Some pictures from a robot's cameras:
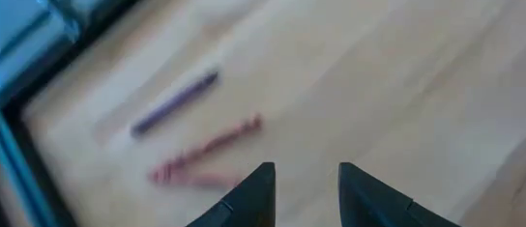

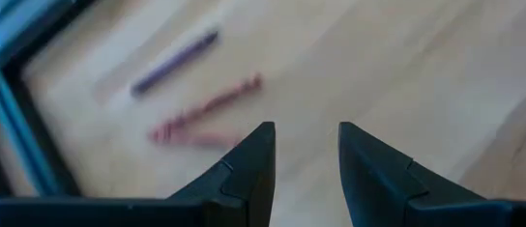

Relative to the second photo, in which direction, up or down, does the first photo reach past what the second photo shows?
up
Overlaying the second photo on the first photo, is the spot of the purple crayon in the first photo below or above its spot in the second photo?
below
